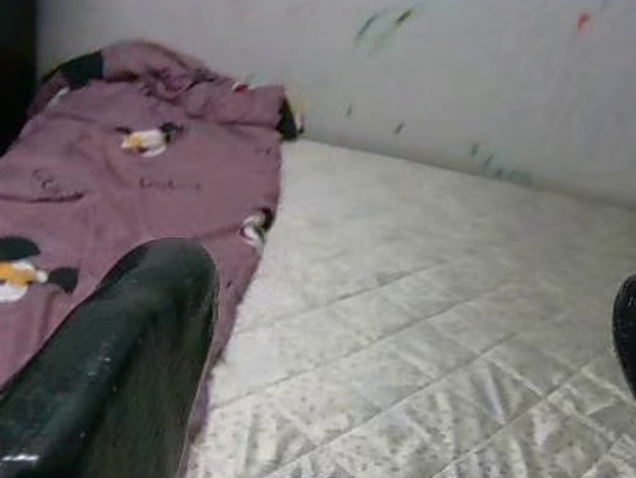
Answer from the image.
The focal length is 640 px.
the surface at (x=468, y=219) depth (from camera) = 1186 mm
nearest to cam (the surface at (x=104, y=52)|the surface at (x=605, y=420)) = the surface at (x=605, y=420)
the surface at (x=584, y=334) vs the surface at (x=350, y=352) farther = the surface at (x=584, y=334)
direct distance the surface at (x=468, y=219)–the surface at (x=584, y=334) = 358 mm
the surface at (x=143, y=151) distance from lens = 1075 mm
